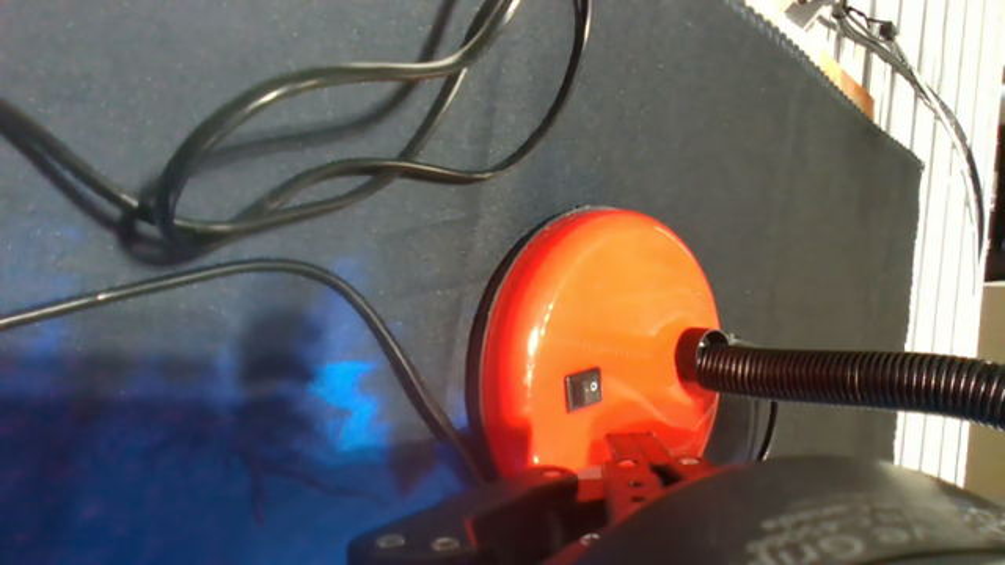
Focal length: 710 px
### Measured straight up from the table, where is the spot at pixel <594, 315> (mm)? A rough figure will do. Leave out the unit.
27

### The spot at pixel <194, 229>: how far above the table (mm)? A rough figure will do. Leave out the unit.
29

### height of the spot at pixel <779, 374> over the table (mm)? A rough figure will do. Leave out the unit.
76

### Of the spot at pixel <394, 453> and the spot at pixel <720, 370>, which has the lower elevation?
spot at pixel <394, 453>

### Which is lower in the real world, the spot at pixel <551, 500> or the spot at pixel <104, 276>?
spot at pixel <104, 276>

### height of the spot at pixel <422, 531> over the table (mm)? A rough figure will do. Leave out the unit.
128

